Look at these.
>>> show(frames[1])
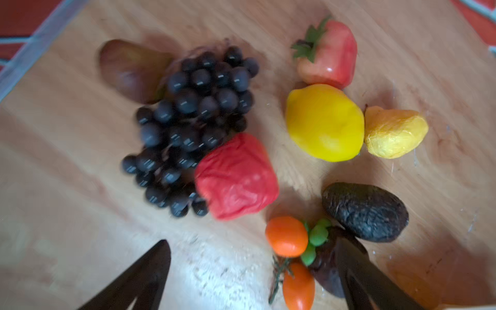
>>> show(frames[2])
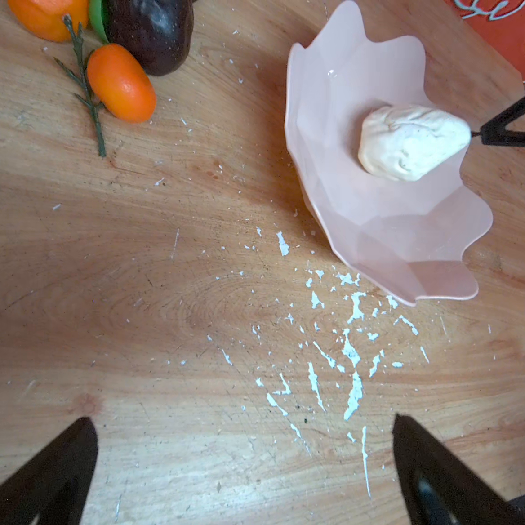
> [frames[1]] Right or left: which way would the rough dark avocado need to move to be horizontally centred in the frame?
left
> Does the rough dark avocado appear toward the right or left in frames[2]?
left
